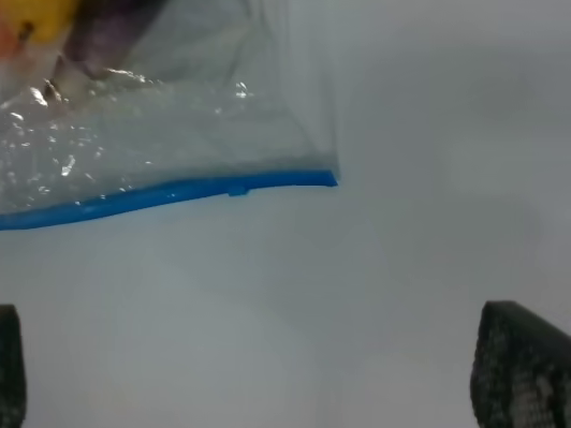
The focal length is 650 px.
[request] Check whether the end effector's approach axis comes within 0.04 meters of the bag at pixel (131, 127). (yes/no)
[reply] no
[request] Along the gripper's pointing direction, how far is the fingertip plane from the bag at pixel (131, 127)? A rough figure will do.
[reply] around 0.25 meters
